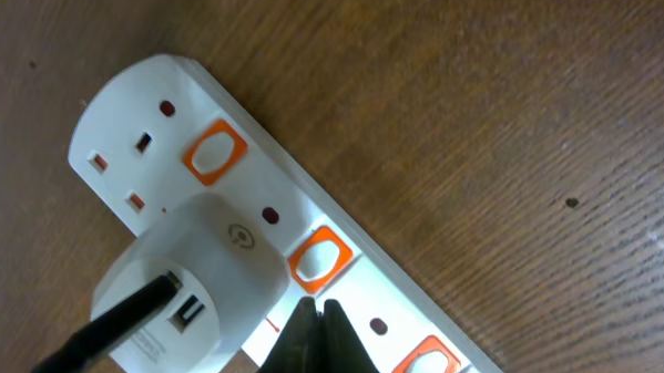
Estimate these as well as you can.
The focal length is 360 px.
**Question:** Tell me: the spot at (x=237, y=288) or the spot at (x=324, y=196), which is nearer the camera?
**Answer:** the spot at (x=237, y=288)

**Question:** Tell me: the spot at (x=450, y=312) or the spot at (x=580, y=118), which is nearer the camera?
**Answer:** the spot at (x=580, y=118)

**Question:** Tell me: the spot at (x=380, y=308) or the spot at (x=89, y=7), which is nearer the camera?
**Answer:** the spot at (x=380, y=308)

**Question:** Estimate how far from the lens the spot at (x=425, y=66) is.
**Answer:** 13.8 centimetres

